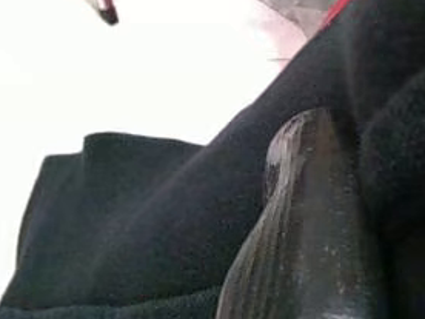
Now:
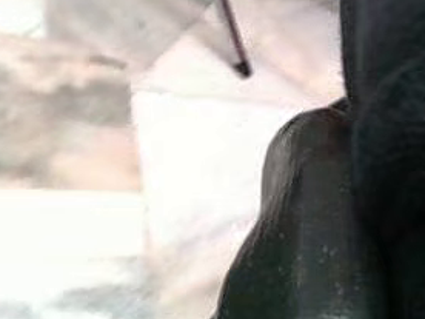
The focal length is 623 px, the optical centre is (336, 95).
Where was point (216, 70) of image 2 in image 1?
[79, 15]
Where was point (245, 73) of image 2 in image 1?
[112, 20]
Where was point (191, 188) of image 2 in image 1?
[46, 137]
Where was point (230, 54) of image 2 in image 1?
[96, 0]
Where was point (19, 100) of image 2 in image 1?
out of view
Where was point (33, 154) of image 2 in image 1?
out of view
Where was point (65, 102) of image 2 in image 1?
out of view
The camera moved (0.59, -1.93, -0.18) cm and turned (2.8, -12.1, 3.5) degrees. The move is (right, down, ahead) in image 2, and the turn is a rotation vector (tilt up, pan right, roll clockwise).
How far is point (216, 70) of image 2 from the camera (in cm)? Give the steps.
Match in image 1: (79, 15)
Lens distortion: small
Without the rotation = (79, 15) rotated by (-2.8, 12.1, -3.5) degrees = (220, 61)
Parallax in y = 61 - 70 = -9 px, too small to triangulate
Depth ≈ 124.6 cm
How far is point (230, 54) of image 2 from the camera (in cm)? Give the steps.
Match in image 1: (96, 0)
Lens distortion: small
Without the rotation = (96, 0) rotated by (-2.8, 12.1, -3.5) degrees = (234, 45)
Parallax in y = 45 - 54 = -9 px, too small to triangulate
Depth ≈ 128.4 cm
